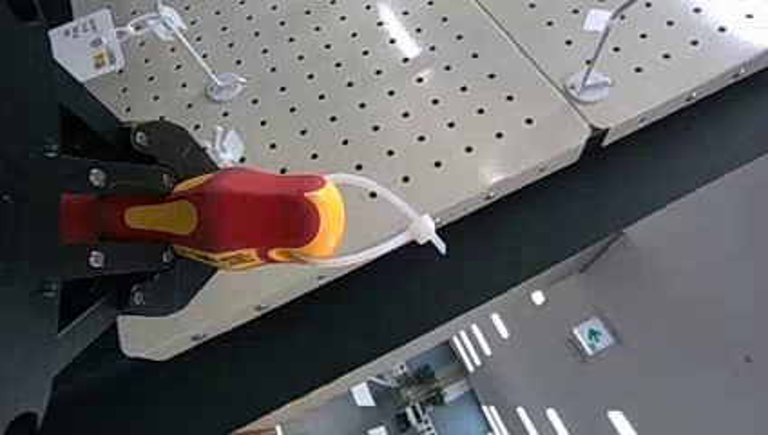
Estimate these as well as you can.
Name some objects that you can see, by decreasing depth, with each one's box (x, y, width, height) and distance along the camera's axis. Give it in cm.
- metal display hook: [565, 0, 73, 103], 33.2 cm
- metal display hook: [92, 0, 154, 103], 30.3 cm
- white price tag: [49, 9, 76, 73], 29.7 cm

